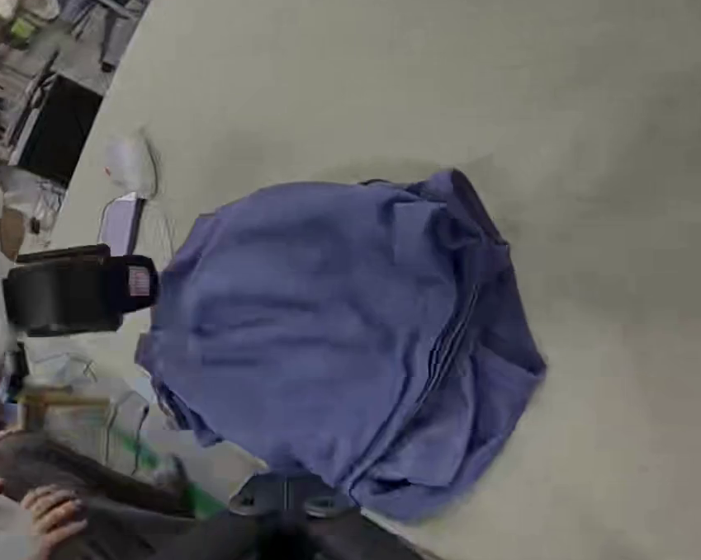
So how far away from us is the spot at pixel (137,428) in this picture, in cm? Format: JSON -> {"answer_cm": 114.5}
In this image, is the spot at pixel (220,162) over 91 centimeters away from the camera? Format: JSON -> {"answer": false}
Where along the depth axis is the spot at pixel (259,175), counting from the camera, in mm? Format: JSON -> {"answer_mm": 384}
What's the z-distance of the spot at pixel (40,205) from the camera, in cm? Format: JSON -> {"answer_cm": 232.9}
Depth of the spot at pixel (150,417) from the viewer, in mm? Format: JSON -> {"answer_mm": 1148}
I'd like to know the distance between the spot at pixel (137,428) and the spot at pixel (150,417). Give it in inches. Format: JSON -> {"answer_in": 2.1}
